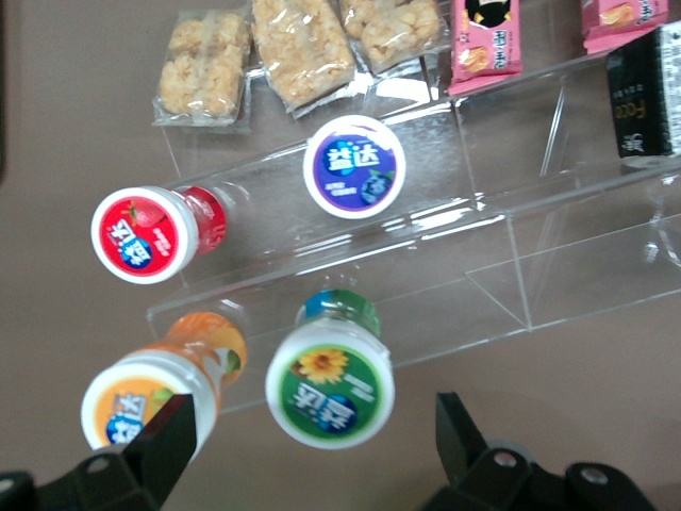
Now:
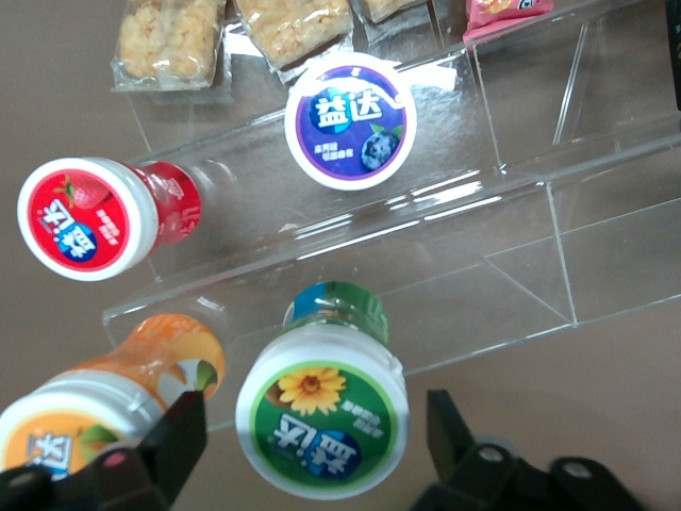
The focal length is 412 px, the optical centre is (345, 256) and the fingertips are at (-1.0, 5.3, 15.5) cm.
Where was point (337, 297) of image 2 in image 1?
[340, 301]
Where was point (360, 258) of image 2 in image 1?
[358, 271]
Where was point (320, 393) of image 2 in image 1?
[329, 368]
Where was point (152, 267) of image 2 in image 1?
[182, 275]
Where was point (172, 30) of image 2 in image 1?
[206, 76]
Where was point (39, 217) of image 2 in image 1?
[108, 233]
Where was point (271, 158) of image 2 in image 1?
[287, 186]
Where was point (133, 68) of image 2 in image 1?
[171, 106]
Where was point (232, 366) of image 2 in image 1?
[252, 356]
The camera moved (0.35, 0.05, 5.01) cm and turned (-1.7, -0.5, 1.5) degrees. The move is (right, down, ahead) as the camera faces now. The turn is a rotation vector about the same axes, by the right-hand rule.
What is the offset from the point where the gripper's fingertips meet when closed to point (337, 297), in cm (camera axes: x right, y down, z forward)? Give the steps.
Match in image 1: (340, 301)
Lens distortion: small
Corrected for the turn = (340, 301) rotated by (1.7, 0.5, -1.5) degrees = (345, 289)
Shift in x = 345 - 337 = 8 px, too small to triangulate
Depth by eye: about 17.9 cm
Right of the camera = (x - centre x) * depth / focal length = (337 - 345) * 17.9 / 412 = -0.3 cm
Down from the camera = (y - centre y) * depth / focal length = (297 - 256) * 17.9 / 412 = 1.8 cm
From the fingertips = (right, down, depth) - fingertips = (-0.3, 1.8, 17.9) - (-1.0, 5.3, 15.5) = (0.7, -3.5, 2.4) cm
If I closed now, would that point be between the fingertips? no
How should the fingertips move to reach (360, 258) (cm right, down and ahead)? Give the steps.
Match in image 1: (358, 271)
Lens distortion: small
Corrected for the turn = (358, 271) rotated by (1.7, 0.5, -1.5) degrees = (362, 258)
Shift in x = 362 - 360 = 2 px, too small to triangulate
Depth by eye: about 20.2 cm
Right of the camera = (x - centre x) * depth / focal length = (360 - 345) * 20.2 / 412 = 0.7 cm
Down from the camera = (y - centre y) * depth / focal length = (258 - 256) * 20.2 / 412 = 0.1 cm
From the fingertips = (right, down, depth) - fingertips = (0.7, 0.1, 20.2) - (-1.0, 5.3, 15.5) = (1.7, -5.2, 4.7) cm
If I closed now, would that point be between the fingertips? no
